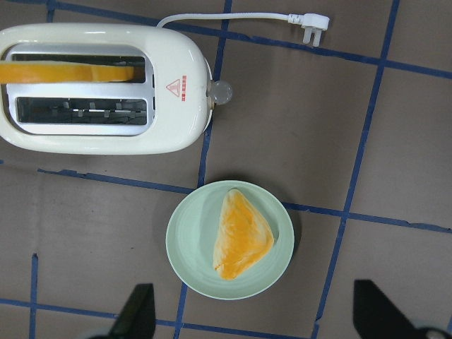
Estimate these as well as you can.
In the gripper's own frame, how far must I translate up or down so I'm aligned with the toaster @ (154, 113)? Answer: 97 mm up
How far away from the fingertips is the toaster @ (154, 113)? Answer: roughly 221 mm
